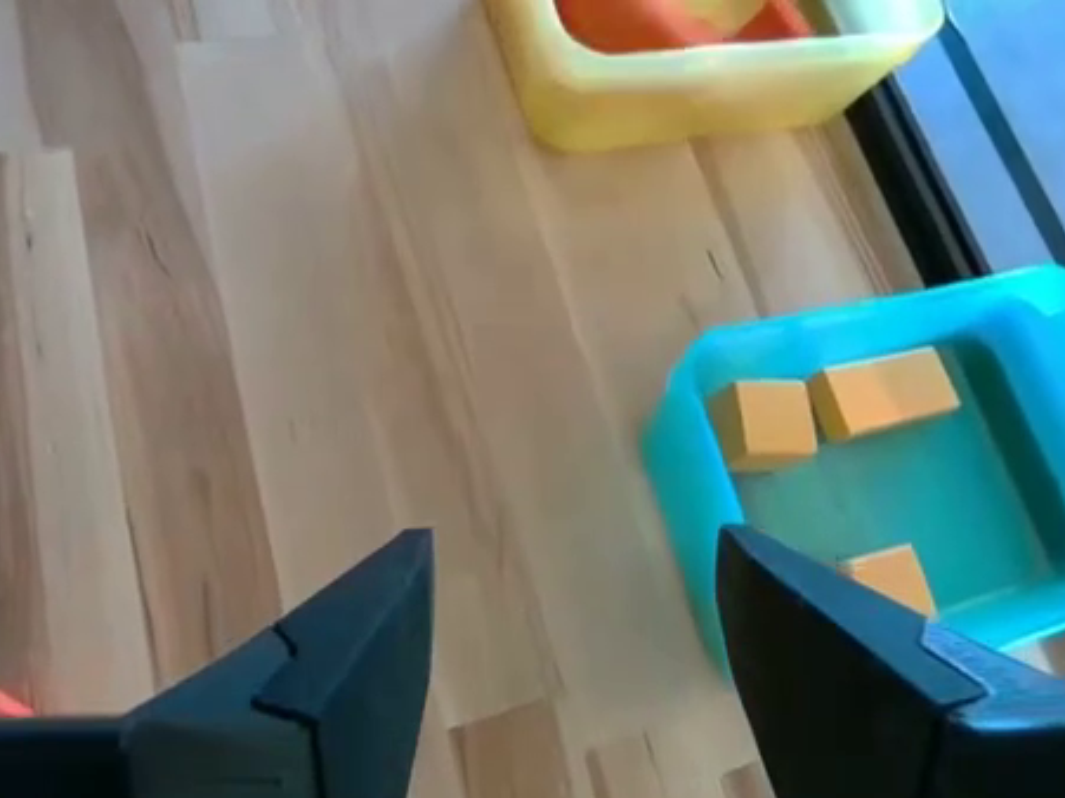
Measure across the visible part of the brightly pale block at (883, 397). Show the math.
True size ~ 2.9 cm
Opposite edges: (874, 359), (891, 426)
Size in the image = sqrt((891 - 874)**2 + (426 - 359)**2) = 69 px
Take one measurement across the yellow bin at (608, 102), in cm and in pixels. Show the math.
True size ~ 17.3 cm
Opposite edges: (511, 75), (884, 75)
Size in the image = 884 - 511 = 373 px
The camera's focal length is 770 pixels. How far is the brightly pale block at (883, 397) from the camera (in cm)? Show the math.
Depth = focal length * true size / size in the image = 770 * 2.9 / 69 = 32.4 cm
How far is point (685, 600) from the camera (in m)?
0.297
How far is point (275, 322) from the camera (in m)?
0.296
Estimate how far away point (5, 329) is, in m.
0.272
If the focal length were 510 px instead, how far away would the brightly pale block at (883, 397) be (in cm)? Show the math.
Depth = focal length * true size / size in the image = 510 * 2.9 / 69 = 21.4 cm
